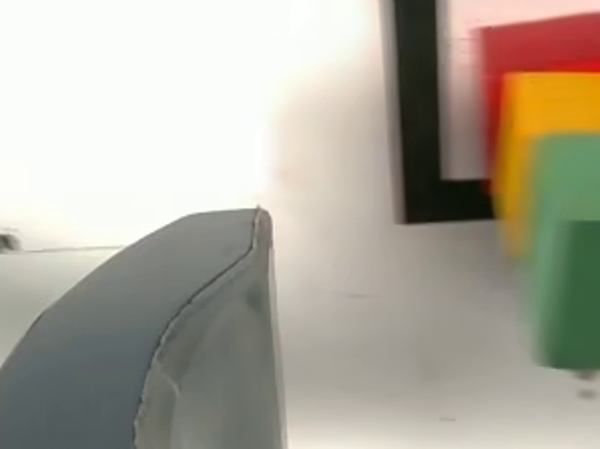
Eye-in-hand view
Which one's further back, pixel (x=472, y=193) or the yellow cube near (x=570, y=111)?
The more distant is pixel (x=472, y=193).
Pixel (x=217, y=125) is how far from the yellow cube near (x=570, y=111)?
Roughly 13.2 centimetres.
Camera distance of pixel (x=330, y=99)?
Around 28.0 centimetres.
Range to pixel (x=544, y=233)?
It's about 17.3 centimetres away.
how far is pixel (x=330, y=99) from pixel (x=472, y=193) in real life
About 6.4 centimetres.
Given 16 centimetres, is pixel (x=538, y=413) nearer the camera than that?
nope
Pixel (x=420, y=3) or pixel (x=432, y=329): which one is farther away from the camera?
Pixel (x=432, y=329), I'd say.
